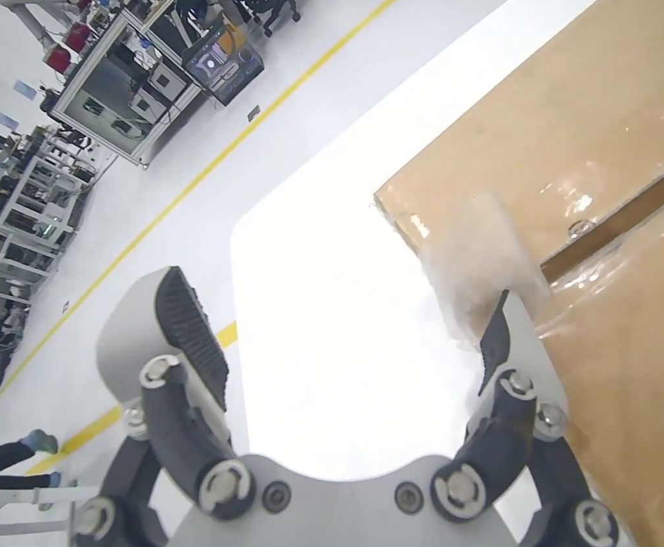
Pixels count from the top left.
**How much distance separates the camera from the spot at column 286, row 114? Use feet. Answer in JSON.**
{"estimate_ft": 6.5}

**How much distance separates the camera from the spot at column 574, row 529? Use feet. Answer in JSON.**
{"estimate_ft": 0.2}

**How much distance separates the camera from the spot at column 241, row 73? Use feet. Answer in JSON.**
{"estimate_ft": 8.2}

